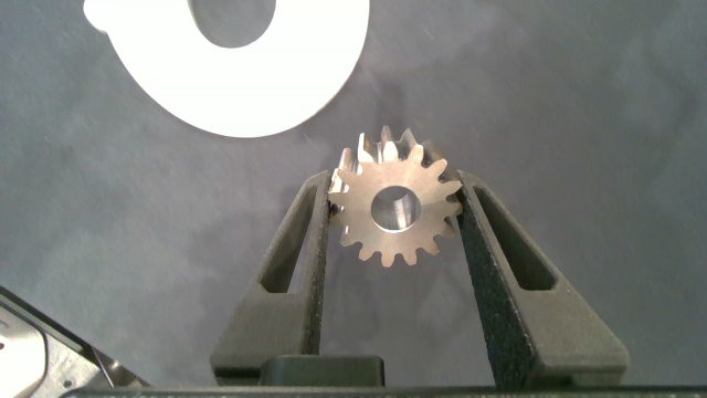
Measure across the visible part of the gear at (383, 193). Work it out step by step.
Real span ≈ 3.9 cm
Edges: (332, 179), (455, 214)
Span in the image = √((455 − 332)² + (214 − 179)²) = 128 px
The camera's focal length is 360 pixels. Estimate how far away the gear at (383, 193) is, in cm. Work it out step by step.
Depth = focal length × real span ÷ span in the image = 360 × 3.9 ÷ 128 = 11.0 cm
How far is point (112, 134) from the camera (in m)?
0.210
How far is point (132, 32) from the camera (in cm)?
18.9
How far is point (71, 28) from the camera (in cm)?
19.5
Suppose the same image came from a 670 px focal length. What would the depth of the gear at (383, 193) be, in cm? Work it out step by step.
Depth = focal length × real span ÷ span in the image = 670 × 3.9 ÷ 128 = 20.4 cm
